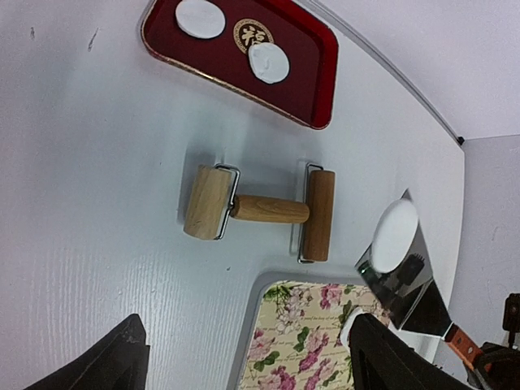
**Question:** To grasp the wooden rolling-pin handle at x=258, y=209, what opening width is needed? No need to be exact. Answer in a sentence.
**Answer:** The breadth of the wooden rolling-pin handle at x=258, y=209 is about 2 cm.

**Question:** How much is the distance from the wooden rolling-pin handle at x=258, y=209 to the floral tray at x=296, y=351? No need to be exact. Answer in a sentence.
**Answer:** Measured point to point, the wooden rolling-pin handle at x=258, y=209 and the floral tray at x=296, y=351 are 20 cm apart.

